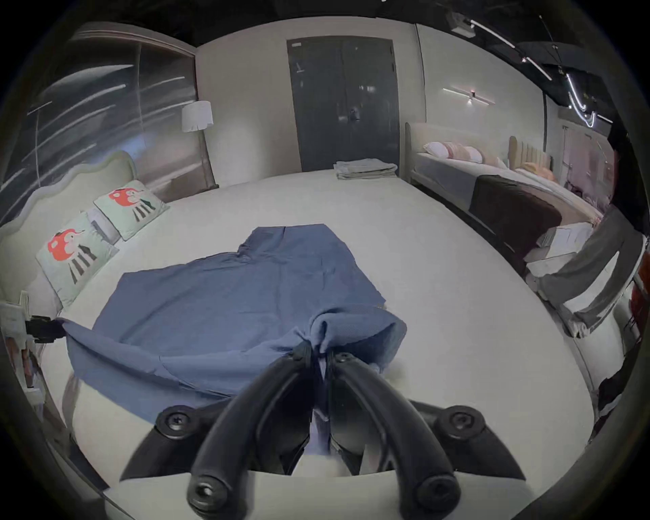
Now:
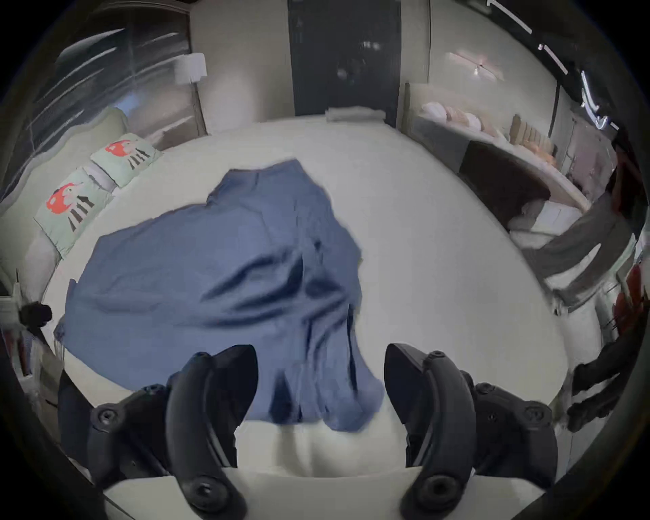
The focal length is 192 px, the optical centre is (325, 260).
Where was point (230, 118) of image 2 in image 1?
[238, 170]
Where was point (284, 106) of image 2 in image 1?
[288, 156]
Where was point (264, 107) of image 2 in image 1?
[270, 159]
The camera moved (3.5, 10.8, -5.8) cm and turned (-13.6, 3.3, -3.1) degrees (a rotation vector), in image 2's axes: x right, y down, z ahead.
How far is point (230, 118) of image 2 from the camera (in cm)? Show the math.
In image 1: (238, 170)
Lens distortion: too large to triangulate
Depth by eye ≈ 198.4 cm
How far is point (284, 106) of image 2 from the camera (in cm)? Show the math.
In image 1: (288, 156)
Lens distortion: too large to triangulate
Depth by eye ≈ 202.6 cm
